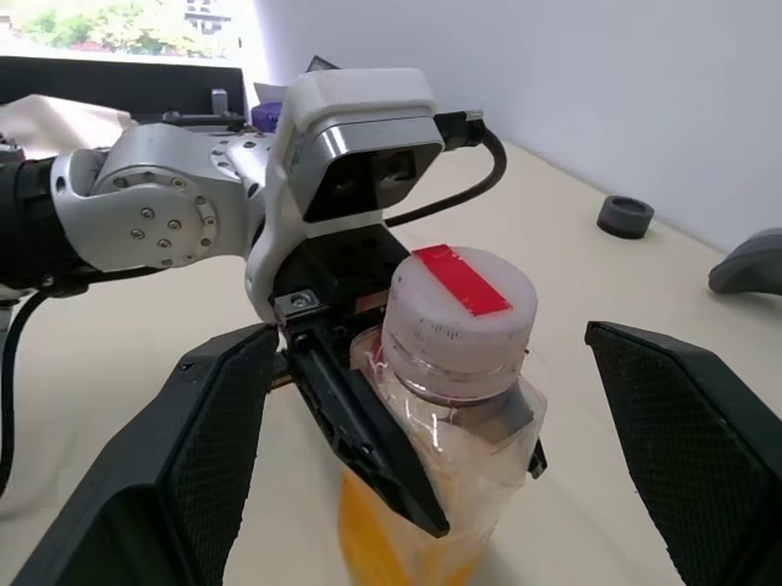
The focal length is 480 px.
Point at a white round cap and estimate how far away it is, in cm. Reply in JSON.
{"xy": [455, 354], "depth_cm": 11.1}
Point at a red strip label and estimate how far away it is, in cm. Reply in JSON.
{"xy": [482, 299], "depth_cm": 11.6}
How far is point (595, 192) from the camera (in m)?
0.696
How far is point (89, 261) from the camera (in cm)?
21.5
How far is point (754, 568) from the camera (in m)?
0.062
